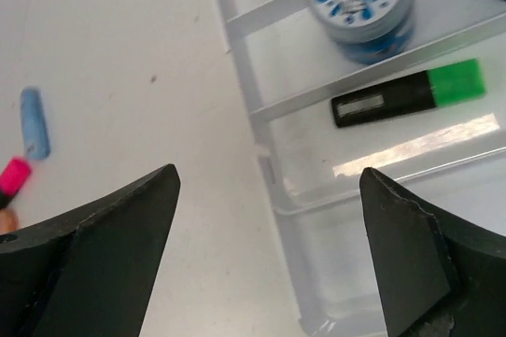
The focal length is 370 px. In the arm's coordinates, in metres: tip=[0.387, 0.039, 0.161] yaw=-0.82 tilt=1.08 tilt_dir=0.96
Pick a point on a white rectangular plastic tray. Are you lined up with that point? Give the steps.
White rectangular plastic tray: pixel (482, 157)
Spot straight below the gripper: (345, 184)
Error right in the image ~ 0.095 m
Error up in the image ~ 0.017 m
Image right, in the arm's axes = (cos(yaw), sin(yaw)) = (cos(-0.82), sin(-0.82)) = (0.682, -0.731)
Image up, in the arm's axes = (-sin(yaw), cos(yaw)) = (0.731, 0.682)
Move = error right * image right + error up * image up = 0.095 * (0.682, -0.731) + 0.017 * (0.731, 0.682) = (0.077, -0.058) m
New position = tip + move = (0.387, 0.039) + (0.077, -0.058) = (0.464, -0.019) m
Distance to move = sqrt(0.077**2 + (-0.058)**2) = 0.096 m
Lined up (within 0.02 m)? 0.096 >= 0.02, so no
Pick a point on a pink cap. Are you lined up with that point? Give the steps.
Pink cap: pixel (15, 175)
Spot straight below the gripper: (345, 184)
Error right in the image ~ -0.362 m
Error up in the image ~ 0.009 m
Image right, in the arm's axes = (cos(yaw), sin(yaw)) = (cos(-0.82), sin(-0.82)) = (0.682, -0.731)
Image up, in the arm's axes = (-sin(yaw), cos(yaw)) = (0.731, 0.682)
Move = error right * image right + error up * image up = -0.362 * (0.682, -0.731) + 0.009 * (0.731, 0.682) = (-0.240, 0.271) m
New position = tip + move = (0.387, 0.039) + (-0.240, 0.271) = (0.147, 0.310) m
Distance to move = sqrt((-0.240)**2 + 0.271**2) = 0.362 m
Lined up (within 0.02 m)? 0.362 >= 0.02, so no
